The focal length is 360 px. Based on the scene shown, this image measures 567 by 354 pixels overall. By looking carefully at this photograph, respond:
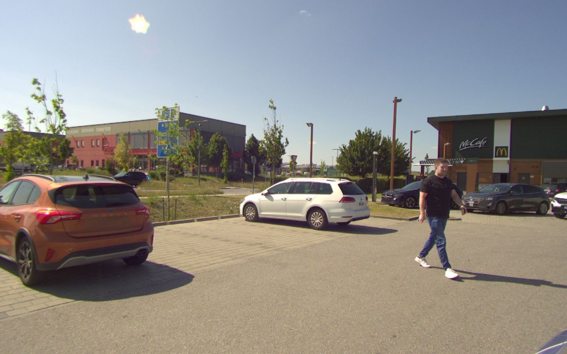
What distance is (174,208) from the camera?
19.6 metres

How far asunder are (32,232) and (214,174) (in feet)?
214

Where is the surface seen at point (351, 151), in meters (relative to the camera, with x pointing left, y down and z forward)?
(-7.14, -2.64, 38.93)

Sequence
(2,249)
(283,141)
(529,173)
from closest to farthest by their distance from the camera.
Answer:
1. (2,249)
2. (283,141)
3. (529,173)

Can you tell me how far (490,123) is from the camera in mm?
47086

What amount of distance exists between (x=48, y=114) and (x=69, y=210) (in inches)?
389

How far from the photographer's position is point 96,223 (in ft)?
15.9

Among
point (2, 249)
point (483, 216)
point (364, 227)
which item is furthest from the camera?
point (483, 216)

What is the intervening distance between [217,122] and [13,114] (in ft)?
136

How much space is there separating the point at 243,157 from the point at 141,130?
23.0m

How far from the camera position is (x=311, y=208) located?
11.0 m

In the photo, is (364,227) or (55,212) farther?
(364,227)

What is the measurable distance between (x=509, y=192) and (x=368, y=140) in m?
21.8

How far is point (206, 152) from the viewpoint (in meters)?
59.2

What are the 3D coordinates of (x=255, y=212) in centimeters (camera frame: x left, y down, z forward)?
(96, 116, 1213)

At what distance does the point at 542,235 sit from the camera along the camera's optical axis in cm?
1028

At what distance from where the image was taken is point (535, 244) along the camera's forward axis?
8.73 meters

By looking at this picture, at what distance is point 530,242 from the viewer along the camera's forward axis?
29.8ft

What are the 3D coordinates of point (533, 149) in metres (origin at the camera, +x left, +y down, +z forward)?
(-29.21, -3.11, 45.01)

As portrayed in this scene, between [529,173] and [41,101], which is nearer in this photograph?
[41,101]

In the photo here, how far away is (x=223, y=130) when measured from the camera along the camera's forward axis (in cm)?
7546

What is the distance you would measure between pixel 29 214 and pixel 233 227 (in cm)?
630

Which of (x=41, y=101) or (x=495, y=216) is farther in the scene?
(x=495, y=216)
